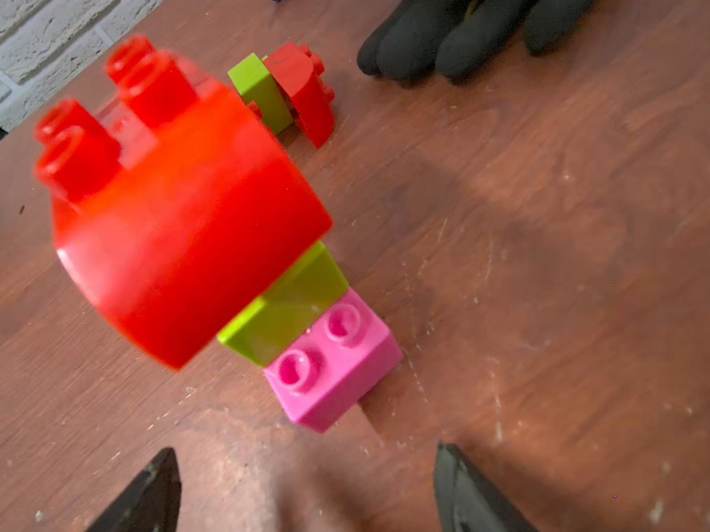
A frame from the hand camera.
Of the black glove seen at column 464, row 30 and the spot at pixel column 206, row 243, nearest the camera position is the spot at pixel column 206, row 243.
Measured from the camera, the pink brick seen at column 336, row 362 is 3 inches away.
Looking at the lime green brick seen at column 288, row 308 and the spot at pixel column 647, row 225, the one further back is the spot at pixel column 647, row 225.
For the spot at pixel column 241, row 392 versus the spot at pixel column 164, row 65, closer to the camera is the spot at pixel column 164, row 65.
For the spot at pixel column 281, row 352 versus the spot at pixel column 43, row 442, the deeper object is the spot at pixel column 43, row 442.
